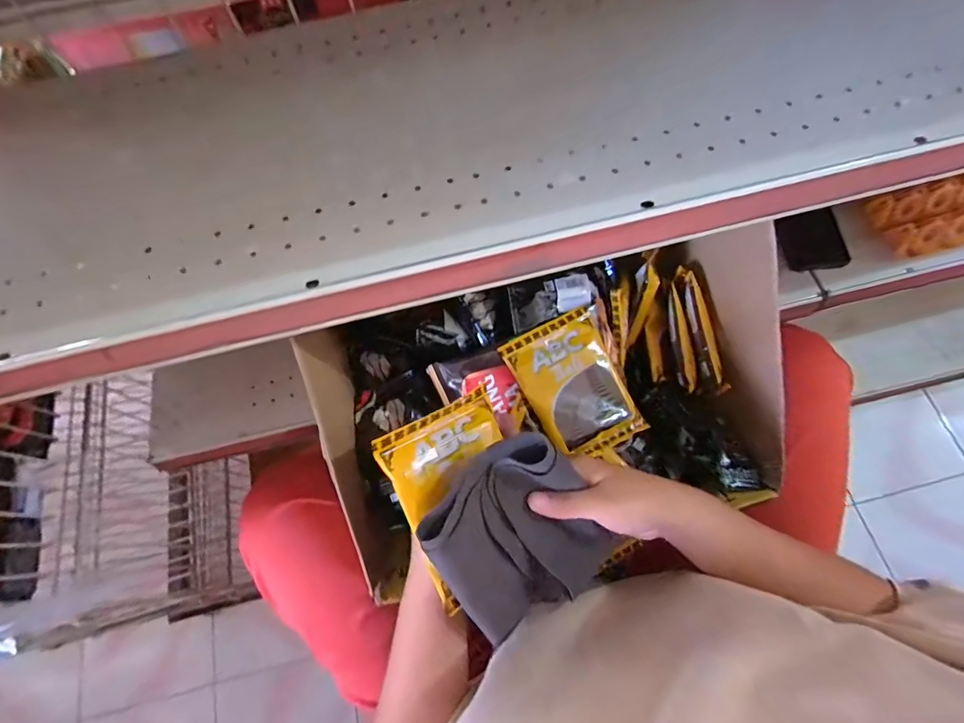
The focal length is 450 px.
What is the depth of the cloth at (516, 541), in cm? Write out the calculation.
Opposite edges: (478, 454), (574, 598)
True size ≈ 12.1 cm
Apparent size = √((574 − 478)² + (598 − 454)²) = 173 px
Depth = focal length × true size ÷ apparent size = 450 × 12.1 ÷ 173 = 31.5 cm
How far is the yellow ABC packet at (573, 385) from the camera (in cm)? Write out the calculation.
Opposite edges: (547, 322), (616, 462)
True size ≈ 14.7 cm
Apparent size = √((616 − 547)² + (462 − 322)²) = 156 px
Depth = focal length × true size ÷ apparent size = 450 × 14.7 ÷ 156 = 42.4 cm
